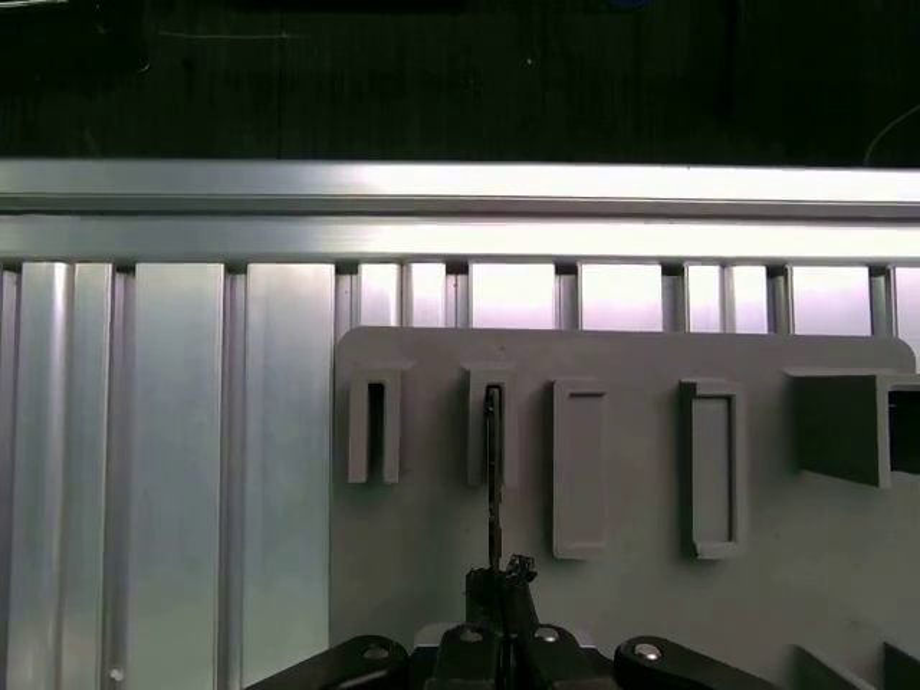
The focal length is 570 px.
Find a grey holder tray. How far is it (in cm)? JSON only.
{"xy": [713, 496], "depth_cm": 18.8}
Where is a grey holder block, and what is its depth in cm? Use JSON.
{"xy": [713, 416], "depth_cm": 19.0}
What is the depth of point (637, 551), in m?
0.196
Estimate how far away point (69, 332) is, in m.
0.199
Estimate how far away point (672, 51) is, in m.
1.062
